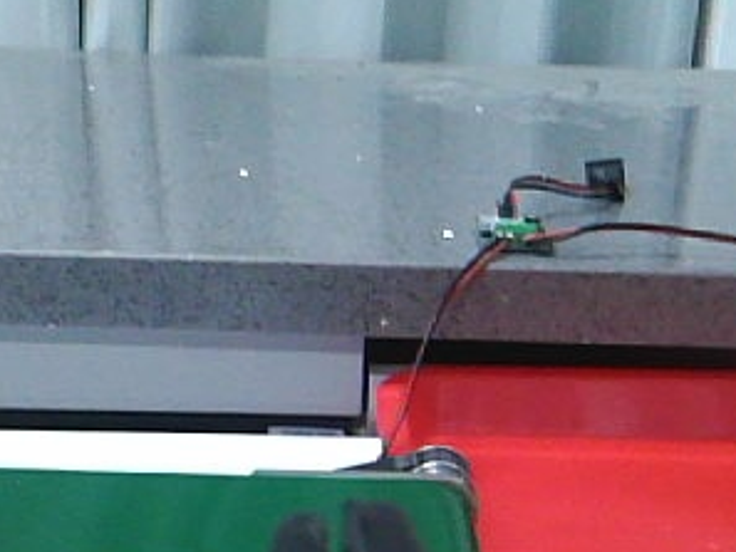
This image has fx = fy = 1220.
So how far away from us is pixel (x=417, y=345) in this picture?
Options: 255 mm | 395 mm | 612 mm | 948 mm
612 mm

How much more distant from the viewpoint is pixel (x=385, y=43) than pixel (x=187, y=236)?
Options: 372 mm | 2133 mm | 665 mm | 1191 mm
665 mm

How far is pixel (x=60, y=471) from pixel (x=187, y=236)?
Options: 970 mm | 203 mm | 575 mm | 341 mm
203 mm

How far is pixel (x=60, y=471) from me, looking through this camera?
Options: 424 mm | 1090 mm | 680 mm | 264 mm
424 mm

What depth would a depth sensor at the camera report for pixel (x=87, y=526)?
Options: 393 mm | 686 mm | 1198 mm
393 mm

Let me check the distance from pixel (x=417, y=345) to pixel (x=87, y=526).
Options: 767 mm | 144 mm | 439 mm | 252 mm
252 mm

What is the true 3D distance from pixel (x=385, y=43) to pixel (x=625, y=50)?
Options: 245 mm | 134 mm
245 mm

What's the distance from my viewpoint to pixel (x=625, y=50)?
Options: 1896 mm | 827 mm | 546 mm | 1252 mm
1252 mm

